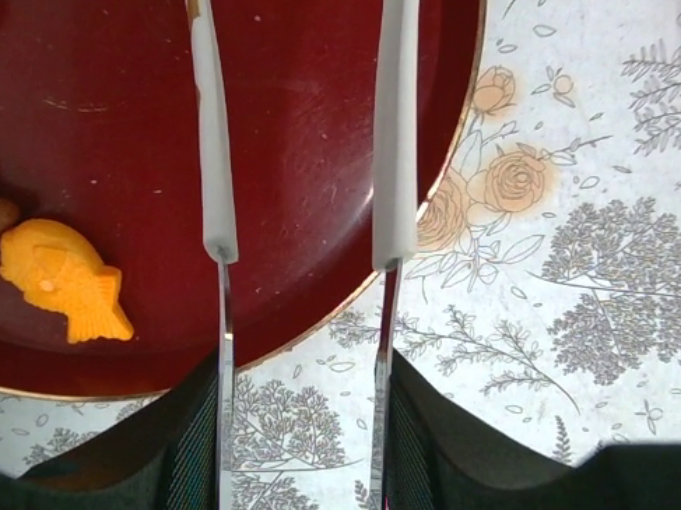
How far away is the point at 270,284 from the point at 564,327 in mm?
139

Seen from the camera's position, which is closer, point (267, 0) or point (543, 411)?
point (267, 0)

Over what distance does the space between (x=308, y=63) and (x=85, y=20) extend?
0.087 meters

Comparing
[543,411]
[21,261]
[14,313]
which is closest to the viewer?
[21,261]

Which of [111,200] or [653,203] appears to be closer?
[111,200]

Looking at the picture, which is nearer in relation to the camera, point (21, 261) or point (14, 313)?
point (21, 261)

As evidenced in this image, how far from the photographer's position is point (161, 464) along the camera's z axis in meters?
0.074

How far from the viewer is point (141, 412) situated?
0.097 meters

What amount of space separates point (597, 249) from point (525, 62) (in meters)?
0.090

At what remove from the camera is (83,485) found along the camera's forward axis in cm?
6.1

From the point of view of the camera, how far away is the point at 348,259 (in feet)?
0.832

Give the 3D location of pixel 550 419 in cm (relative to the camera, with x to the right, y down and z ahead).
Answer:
(10.3, 8.1, 29.5)

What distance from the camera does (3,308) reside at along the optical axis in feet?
0.828

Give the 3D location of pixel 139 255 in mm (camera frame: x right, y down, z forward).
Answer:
(-86, 0, 253)

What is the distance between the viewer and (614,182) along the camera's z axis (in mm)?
269

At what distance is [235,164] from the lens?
248 mm

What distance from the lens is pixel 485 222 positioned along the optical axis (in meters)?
0.268

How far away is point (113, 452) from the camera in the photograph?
0.260ft

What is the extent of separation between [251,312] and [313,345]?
34 mm

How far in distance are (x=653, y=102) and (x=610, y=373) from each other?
0.126m

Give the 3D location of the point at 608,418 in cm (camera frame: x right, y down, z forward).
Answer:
(13.3, 8.1, 29.9)

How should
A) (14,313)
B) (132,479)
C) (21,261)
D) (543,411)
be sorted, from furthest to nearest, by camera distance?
(543,411), (14,313), (21,261), (132,479)

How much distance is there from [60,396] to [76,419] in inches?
1.54
